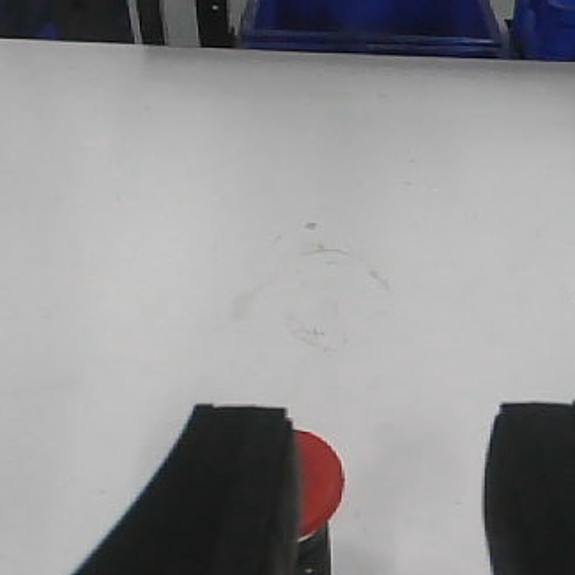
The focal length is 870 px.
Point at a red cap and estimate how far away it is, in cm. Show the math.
Location: (321, 469)
Opposite edges: (318, 437), (321, 527)
Apparent size = sqrt((321 - 318)^2 + (527 - 437)^2) = 90 px
Real size: about 2.9 cm
Distance from the camera = focal length * real size / apparent size = 870 * 2.9 / 90 = 28.0 cm
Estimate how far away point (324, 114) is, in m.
0.552
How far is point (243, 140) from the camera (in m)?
0.528
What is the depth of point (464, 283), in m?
0.455
